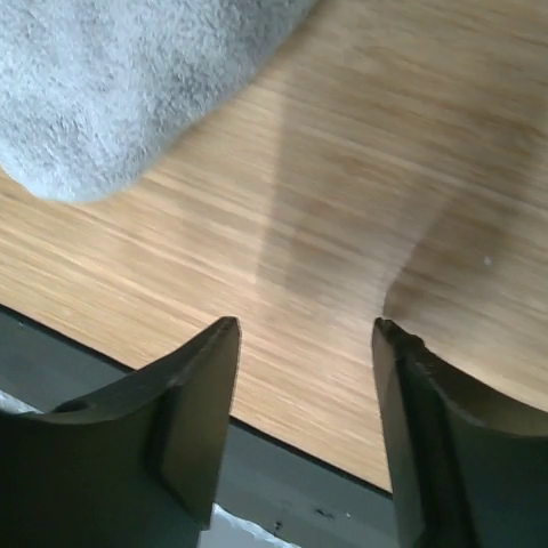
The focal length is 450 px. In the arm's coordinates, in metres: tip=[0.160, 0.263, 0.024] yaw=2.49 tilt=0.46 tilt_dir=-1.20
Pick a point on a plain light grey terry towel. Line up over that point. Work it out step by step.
Plain light grey terry towel: at (75, 90)
Going straight down, the gripper lands at: (319, 302)
Offset right in the image ≈ -0.060 m
Offset up in the image ≈ 0.072 m
Image right, in the arm's axes = (cos(yaw), sin(yaw)) = (cos(2.49), sin(2.49)) = (-0.795, 0.606)
Image up, in the arm's axes = (-sin(yaw), cos(yaw)) = (-0.606, -0.795)
Move = offset right × image right + offset up × image up = -0.060 × (-0.795, 0.606) + 0.072 × (-0.606, -0.795) = (0.004, -0.094) m
New position = tip + move = (0.160, 0.263) + (0.004, -0.094) = (0.164, 0.169) m
Distance to move = √(0.004² + (-0.094)²) = 0.094 m
Already lined up (within 0.02 m)? 0.094 ≥ 0.02, so no
